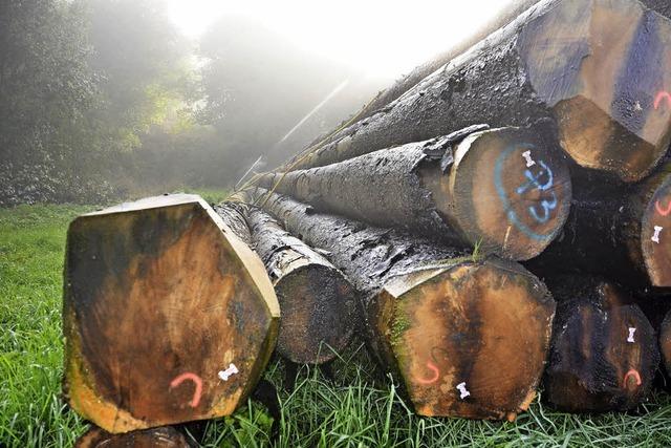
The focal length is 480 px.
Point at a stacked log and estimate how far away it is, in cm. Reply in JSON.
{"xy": [451, 189], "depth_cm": 163.0}
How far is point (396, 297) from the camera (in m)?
1.576
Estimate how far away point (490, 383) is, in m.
1.702
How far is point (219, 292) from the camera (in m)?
1.363
